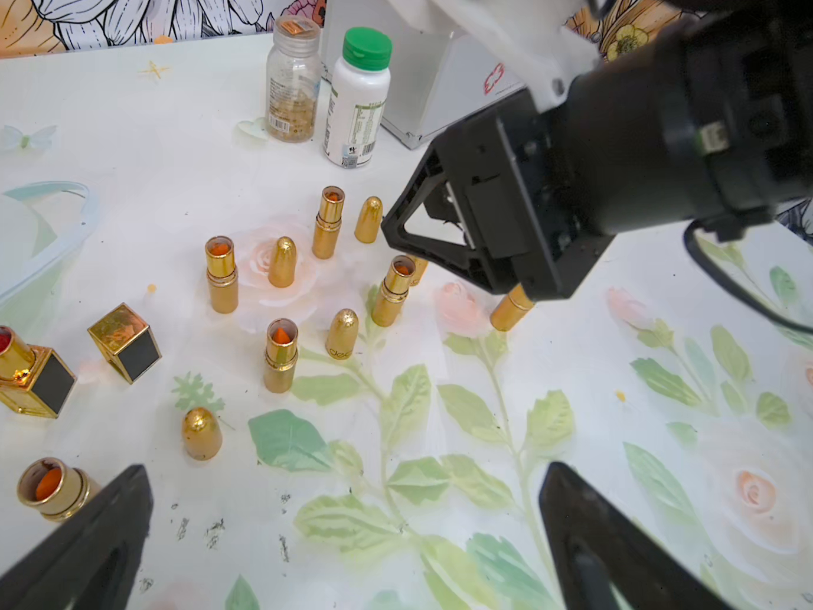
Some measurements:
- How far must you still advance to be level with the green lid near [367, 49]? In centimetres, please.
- 29.3 centimetres
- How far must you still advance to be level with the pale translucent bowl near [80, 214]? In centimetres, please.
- 23.0 centimetres
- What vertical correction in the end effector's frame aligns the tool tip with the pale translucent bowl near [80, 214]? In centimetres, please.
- down by 2.0 centimetres
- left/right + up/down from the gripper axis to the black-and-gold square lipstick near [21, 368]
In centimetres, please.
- left by 16.2 centimetres / down by 4.4 centimetres
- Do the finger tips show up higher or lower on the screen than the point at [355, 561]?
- higher
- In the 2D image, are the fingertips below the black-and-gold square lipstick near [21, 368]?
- yes
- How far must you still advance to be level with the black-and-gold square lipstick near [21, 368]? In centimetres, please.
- 9.1 centimetres
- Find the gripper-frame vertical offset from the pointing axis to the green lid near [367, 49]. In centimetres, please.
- up by 8.7 centimetres
